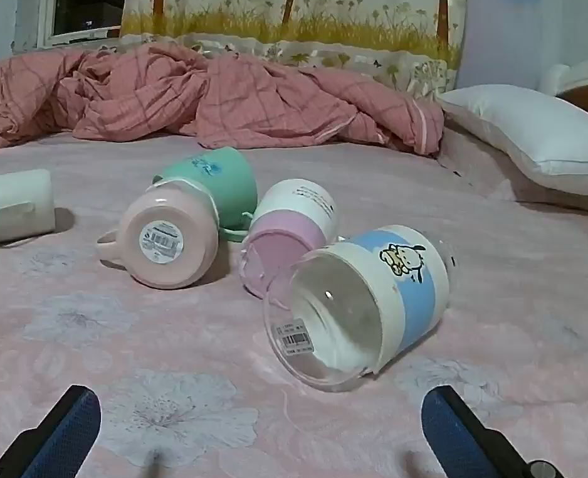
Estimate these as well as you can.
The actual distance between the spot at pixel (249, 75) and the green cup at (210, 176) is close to 77.6 centimetres.
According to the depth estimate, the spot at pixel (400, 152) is 109.4 centimetres from the camera.
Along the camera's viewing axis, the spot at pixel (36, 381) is 16.8 centimetres out.
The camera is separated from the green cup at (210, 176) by 38.1 centimetres.
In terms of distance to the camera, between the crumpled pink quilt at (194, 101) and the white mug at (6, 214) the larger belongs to the crumpled pink quilt.
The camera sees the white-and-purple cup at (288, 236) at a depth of 27.5 centimetres.
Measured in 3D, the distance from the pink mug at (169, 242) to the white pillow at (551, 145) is 72.9 centimetres.
